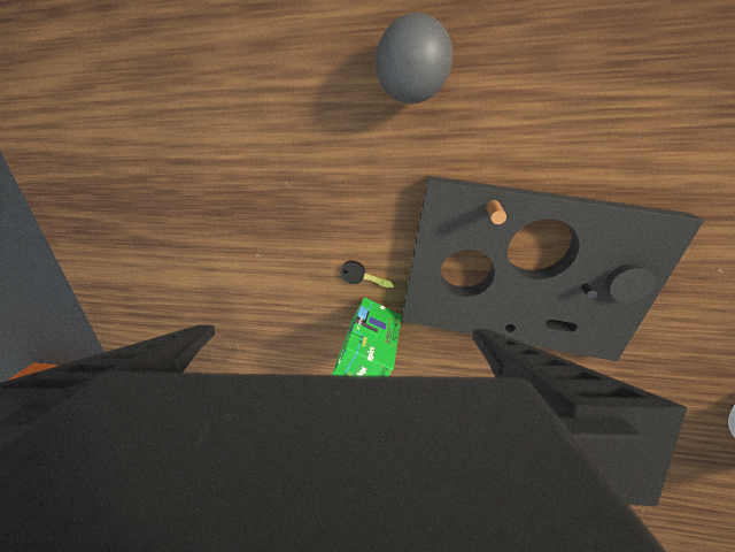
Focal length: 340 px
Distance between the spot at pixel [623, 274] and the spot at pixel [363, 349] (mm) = 168
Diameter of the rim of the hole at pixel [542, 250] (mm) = 42
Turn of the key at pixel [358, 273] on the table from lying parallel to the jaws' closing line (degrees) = 14
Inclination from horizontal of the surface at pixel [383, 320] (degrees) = 90
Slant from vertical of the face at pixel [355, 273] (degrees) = 90
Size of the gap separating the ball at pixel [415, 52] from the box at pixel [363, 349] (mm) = 142
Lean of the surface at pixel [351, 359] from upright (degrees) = 89
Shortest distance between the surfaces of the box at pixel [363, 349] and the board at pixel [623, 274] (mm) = 3
